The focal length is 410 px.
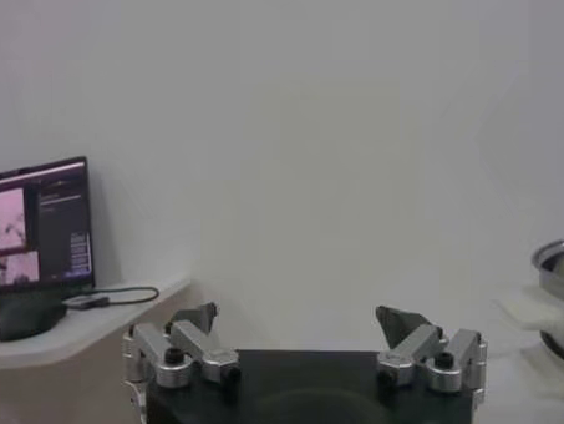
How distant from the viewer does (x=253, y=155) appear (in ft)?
2.433

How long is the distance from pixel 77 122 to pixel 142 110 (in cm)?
14.9

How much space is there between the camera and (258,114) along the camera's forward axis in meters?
0.737

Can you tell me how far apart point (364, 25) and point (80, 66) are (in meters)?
0.563

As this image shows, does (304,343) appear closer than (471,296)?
No

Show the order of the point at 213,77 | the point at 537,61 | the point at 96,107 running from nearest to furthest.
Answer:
1. the point at 537,61
2. the point at 213,77
3. the point at 96,107

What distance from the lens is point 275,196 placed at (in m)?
0.734

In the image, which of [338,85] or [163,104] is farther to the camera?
[163,104]

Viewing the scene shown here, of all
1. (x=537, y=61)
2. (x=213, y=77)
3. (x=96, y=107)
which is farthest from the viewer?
(x=96, y=107)

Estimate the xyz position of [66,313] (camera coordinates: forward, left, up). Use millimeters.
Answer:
(602, 318, -150)

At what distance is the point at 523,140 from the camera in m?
0.635

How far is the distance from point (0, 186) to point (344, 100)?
71.3 centimetres

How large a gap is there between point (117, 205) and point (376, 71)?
0.547 meters

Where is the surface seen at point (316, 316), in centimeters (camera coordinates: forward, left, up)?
(72.4, -6.2, -18.3)

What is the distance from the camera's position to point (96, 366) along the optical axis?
2.746ft

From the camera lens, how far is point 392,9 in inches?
26.58

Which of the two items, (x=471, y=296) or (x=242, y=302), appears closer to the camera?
(x=471, y=296)

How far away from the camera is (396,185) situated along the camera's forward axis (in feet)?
2.245

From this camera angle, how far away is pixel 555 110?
622mm

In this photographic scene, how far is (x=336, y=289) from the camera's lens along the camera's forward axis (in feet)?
2.345

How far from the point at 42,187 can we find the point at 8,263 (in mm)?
171

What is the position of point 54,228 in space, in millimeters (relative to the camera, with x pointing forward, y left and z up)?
(800, 447, -33)

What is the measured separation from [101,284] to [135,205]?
17.9cm
